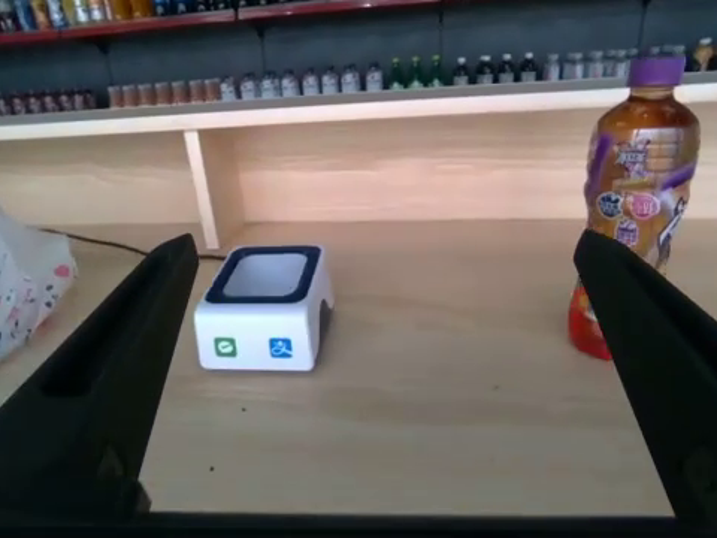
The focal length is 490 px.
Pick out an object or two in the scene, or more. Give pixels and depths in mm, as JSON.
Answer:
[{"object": "counter", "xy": [445, 390], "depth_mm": 395}, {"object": "scanner", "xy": [263, 311], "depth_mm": 382}, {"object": "upright bottle", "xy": [637, 178], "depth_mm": 325}]

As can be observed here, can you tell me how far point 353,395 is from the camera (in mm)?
396

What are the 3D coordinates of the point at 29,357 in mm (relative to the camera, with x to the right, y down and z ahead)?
(-327, 88, 471)

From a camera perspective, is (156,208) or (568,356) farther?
(156,208)

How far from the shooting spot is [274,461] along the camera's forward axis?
1.112 ft

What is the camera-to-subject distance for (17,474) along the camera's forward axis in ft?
0.198

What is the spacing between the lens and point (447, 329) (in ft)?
1.548

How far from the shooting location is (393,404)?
0.384m

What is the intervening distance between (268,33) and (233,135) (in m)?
1.472

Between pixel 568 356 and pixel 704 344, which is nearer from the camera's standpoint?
pixel 704 344

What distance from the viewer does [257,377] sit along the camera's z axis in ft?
1.393

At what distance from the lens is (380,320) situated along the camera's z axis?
49.3cm

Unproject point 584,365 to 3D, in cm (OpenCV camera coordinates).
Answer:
(19.2, 8.2, 41.0)

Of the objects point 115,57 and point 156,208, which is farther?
point 115,57

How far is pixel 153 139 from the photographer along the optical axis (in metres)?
0.695

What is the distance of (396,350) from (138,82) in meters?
2.135

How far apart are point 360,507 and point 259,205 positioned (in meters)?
0.519

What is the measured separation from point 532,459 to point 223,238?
48.4cm
